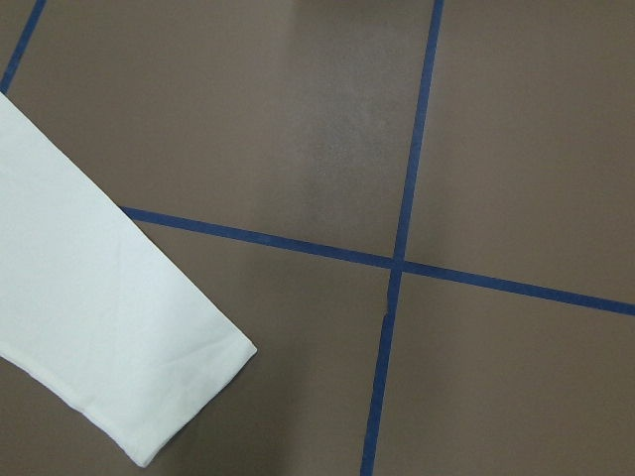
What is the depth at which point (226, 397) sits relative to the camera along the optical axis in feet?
1.224

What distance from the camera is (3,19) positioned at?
460 mm

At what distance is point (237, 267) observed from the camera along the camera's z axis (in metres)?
0.401

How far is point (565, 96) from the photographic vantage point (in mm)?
452

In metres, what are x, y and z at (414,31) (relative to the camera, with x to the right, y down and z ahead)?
(0.098, -0.210, 0.468)

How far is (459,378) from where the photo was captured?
382 millimetres

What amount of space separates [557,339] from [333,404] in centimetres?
19.8

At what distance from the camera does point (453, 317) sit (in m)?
0.394

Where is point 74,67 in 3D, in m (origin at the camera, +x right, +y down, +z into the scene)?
(-0.238, -0.165, 0.448)

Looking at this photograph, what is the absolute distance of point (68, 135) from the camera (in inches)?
16.89

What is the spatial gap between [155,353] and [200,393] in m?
0.051

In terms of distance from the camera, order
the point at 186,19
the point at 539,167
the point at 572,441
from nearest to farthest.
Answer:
1. the point at 572,441
2. the point at 539,167
3. the point at 186,19

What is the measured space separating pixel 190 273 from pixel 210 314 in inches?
1.61

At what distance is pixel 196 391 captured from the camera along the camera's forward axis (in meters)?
0.371

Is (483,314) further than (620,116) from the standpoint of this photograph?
No

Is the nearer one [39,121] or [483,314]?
[483,314]

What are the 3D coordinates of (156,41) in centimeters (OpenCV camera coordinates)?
(-16.2, -19.5, 45.8)

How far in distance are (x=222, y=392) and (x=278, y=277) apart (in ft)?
0.343

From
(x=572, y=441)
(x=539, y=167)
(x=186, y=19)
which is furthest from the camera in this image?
(x=186, y=19)

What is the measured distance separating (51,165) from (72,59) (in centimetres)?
11.2

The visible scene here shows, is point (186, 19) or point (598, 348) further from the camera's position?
point (186, 19)

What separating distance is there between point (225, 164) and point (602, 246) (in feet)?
1.154

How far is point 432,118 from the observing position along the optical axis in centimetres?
44.3
